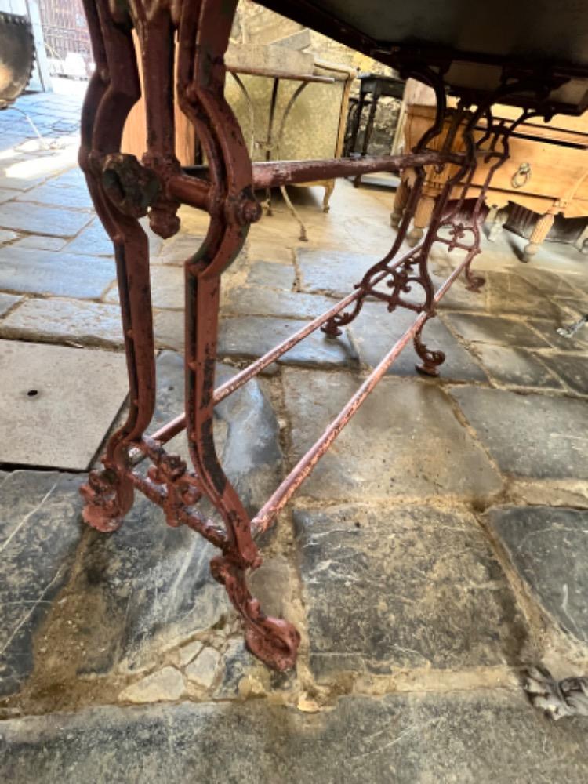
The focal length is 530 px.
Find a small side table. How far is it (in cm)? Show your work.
Position in the image: (376, 93)
Opposite edges: (353, 184), (383, 76)
Size in the image = √((383 - 353)² + (184 - 76)²) = 112 px
Physical size ≈ 60.2 cm
Distance from the camera = focal length × physical size / size in the image = 530 × 60.2 / 112 = 284.9 cm
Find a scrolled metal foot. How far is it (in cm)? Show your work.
Position in the image: (257, 623)
Opposite edges: (215, 558), (291, 667)
Size in the image = √((291 - 215)² + (667 - 558)²) = 133 px
Physical size ≈ 16.9 cm
Distance from the camera = focal length × physical size / size in the image = 530 × 16.9 / 133 = 67.3 cm
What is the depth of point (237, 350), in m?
1.29
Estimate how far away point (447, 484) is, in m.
0.98
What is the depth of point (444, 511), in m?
0.93
